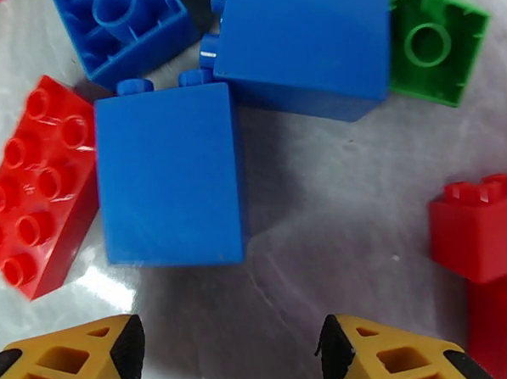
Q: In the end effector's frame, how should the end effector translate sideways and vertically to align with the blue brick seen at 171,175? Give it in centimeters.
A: 1.4 to the left, 4.6 up
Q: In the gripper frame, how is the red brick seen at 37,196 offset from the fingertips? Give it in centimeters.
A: 5.8 to the left, 3.1 up, 2.0 forward
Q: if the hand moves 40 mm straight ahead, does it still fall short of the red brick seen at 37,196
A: no
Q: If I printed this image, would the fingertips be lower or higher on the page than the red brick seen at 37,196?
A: lower
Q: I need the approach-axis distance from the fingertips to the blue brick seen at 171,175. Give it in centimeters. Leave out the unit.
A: 0.8
